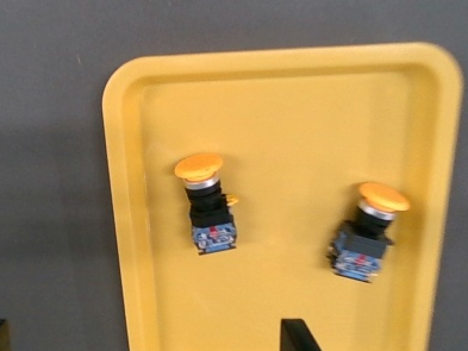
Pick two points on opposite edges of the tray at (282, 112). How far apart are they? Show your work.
Actual span ≈ 26.8 cm
Edges: (117, 239), (444, 221)
Apparent span = √((444 − 117)² + (239 − 221)²) = 327 px
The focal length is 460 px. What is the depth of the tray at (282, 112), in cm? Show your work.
Depth = focal length × actual span / apparent span = 460 × 26.8 / 327 = 37.7 cm
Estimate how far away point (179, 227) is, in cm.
41.3
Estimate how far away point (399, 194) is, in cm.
37.8
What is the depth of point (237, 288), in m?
0.430
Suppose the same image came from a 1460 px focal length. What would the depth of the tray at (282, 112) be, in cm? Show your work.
Depth = focal length × actual span / apparent span = 1460 × 26.8 / 327 = 119.7 cm
